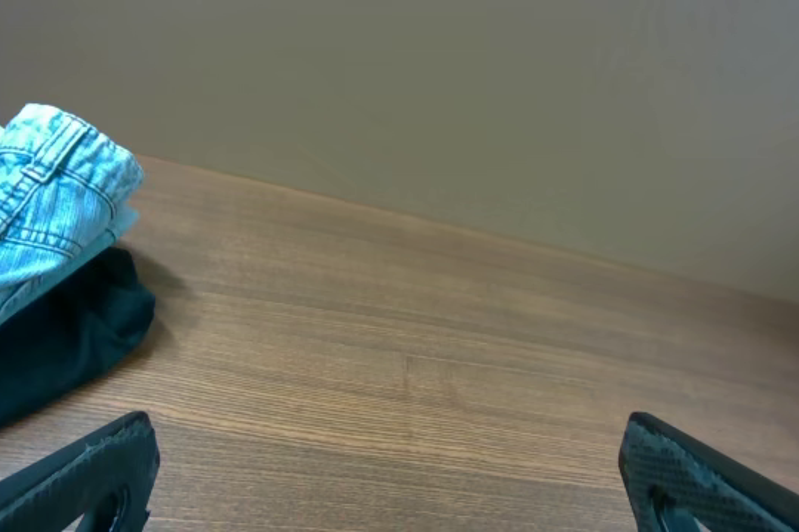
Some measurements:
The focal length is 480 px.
Compared with the jaws, the dark cloth located at <77, 330> is off to the left.
